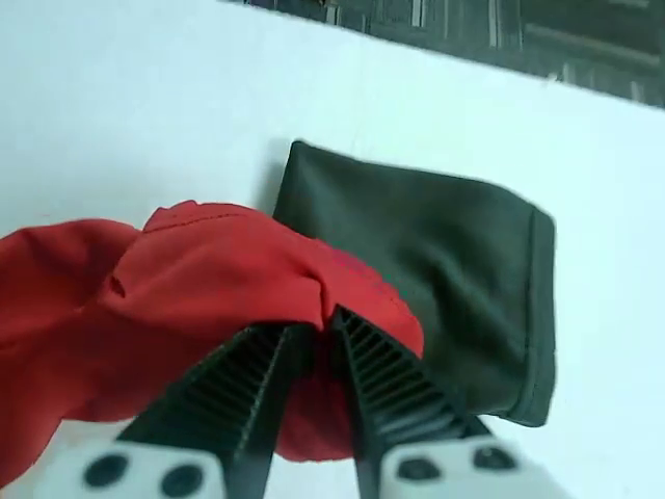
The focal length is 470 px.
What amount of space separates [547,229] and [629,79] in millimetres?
1279

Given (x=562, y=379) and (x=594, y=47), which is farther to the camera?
(x=594, y=47)

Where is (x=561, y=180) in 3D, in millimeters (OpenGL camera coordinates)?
(166, 53, -358)

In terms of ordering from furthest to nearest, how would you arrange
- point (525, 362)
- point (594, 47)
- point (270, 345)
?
point (594, 47)
point (525, 362)
point (270, 345)

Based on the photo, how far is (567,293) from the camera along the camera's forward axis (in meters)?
0.333

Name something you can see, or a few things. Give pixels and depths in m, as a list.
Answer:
- dark shirt (436, 260): 0.285 m

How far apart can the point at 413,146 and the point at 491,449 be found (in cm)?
28.6

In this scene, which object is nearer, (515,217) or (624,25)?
(515,217)

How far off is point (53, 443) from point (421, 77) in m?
0.332

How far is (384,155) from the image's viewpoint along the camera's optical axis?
334 mm

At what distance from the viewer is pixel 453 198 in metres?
0.303

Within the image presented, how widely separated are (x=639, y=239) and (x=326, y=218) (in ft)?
0.819

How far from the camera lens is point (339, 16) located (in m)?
1.165

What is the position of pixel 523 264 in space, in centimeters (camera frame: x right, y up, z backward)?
(11.1, -0.9, -29.0)

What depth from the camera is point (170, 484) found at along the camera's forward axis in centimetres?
7.1

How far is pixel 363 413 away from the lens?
0.290ft

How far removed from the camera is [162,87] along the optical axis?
31.3 cm

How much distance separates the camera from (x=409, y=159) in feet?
1.104
